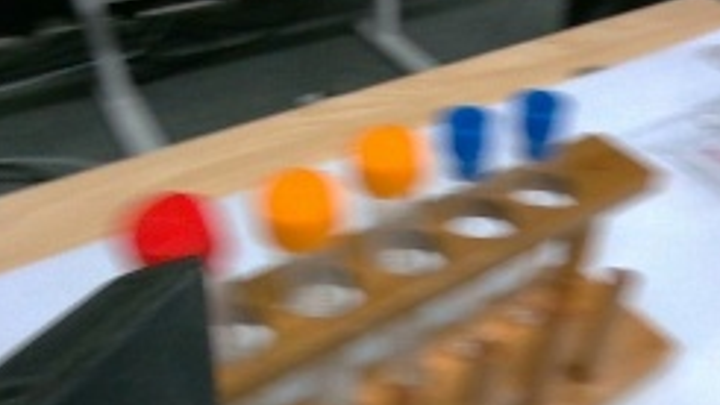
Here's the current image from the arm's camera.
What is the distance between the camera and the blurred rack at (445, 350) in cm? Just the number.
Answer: 25.7
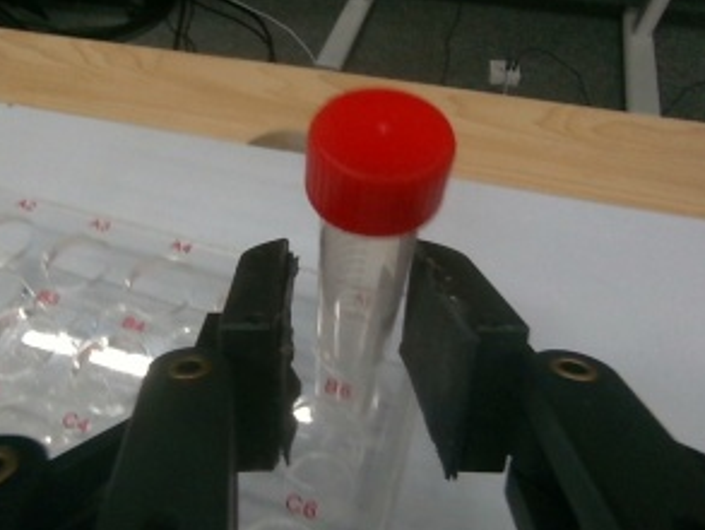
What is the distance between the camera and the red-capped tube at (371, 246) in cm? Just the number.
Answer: 6.8
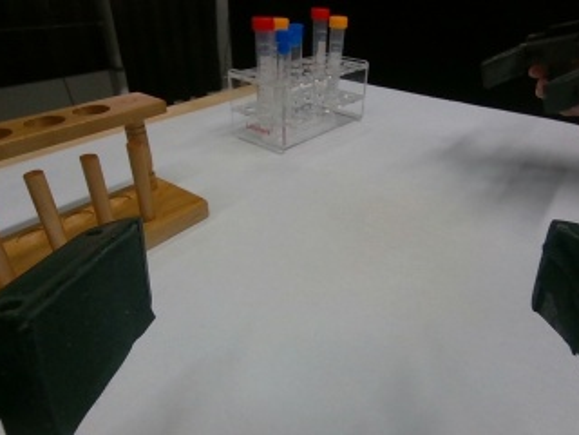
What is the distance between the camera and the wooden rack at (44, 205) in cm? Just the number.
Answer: 21.8
